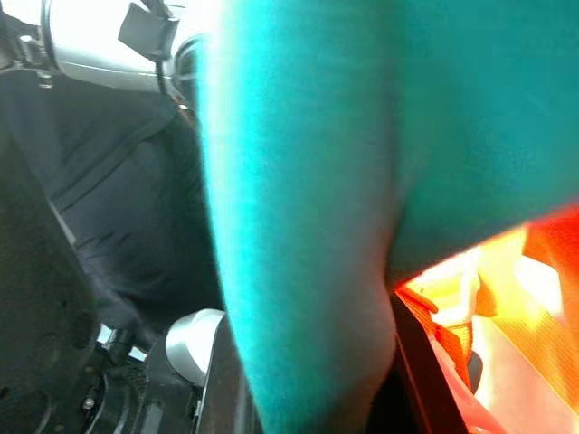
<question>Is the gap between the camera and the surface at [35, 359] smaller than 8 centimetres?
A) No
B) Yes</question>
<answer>A</answer>
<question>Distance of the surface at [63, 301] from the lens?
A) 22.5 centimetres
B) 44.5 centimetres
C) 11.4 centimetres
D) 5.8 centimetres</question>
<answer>A</answer>
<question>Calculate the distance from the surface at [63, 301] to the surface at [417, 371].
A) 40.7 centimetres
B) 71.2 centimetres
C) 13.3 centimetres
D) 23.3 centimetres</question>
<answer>D</answer>
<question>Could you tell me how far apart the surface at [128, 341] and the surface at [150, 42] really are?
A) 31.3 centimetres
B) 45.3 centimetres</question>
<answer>B</answer>
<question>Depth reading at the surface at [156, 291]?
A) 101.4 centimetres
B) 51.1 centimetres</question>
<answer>B</answer>
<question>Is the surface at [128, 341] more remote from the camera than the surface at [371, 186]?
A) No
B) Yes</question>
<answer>B</answer>
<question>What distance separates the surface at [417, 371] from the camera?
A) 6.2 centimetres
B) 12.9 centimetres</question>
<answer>A</answer>
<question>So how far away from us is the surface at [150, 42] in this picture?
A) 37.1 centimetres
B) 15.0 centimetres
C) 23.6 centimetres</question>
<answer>C</answer>
